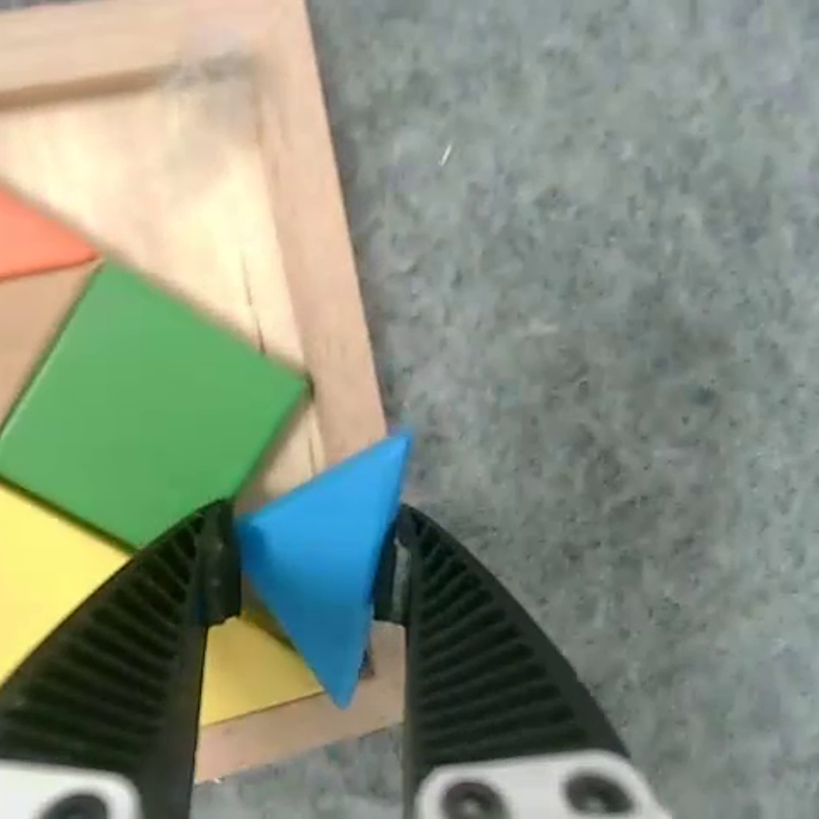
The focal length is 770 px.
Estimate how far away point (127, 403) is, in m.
0.139
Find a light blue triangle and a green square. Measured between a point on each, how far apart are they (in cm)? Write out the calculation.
Light blue triangle: at (325, 557), depth ≈ 12.2 cm
Green square: at (145, 403), depth ≈ 14.0 cm
Gap across the image ≈ 4.0 cm
Depth gap = 14.0 - 12.2 = 1.8 cm
Distance = √(gap across the image² + depth gap²) = √(4.0² + 1.8²) = 4.4 cm
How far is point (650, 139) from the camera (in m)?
0.162
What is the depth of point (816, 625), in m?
0.186
